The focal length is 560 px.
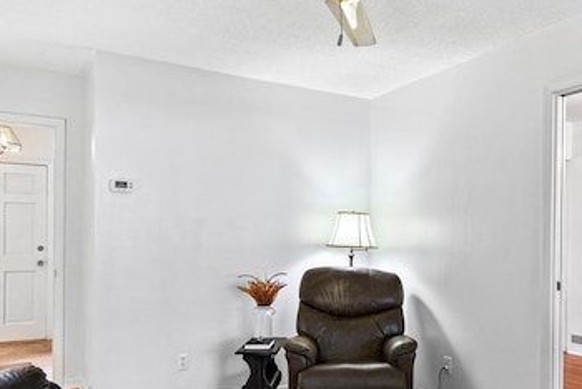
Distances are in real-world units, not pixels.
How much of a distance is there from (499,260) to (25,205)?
545cm

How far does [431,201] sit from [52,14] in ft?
9.07

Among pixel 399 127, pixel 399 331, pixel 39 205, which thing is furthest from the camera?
pixel 39 205

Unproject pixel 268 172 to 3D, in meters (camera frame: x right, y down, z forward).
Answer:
(-0.16, -0.17, 4.61)

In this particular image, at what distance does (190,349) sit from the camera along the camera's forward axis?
422 centimetres

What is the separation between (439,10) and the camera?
10.2ft

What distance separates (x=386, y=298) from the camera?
13.3 feet

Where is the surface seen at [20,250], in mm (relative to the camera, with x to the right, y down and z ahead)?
(-3006, 659, 6737)

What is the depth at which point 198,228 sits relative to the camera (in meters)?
4.33

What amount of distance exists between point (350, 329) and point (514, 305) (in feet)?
3.93

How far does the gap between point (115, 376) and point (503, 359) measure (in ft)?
8.77

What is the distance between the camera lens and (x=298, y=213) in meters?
4.70

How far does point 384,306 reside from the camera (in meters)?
4.03

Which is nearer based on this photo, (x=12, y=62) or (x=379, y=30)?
(x=379, y=30)

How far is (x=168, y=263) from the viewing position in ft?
13.8

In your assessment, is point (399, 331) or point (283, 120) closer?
point (399, 331)

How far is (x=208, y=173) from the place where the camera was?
4.41 m

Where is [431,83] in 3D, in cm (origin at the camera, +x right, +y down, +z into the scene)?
(111, -86, 432)

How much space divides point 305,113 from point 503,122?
178 centimetres

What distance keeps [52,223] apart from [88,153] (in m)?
0.66

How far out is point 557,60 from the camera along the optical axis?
3159 millimetres

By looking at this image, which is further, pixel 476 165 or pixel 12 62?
pixel 12 62

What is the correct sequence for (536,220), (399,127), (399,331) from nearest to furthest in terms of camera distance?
1. (536,220)
2. (399,331)
3. (399,127)
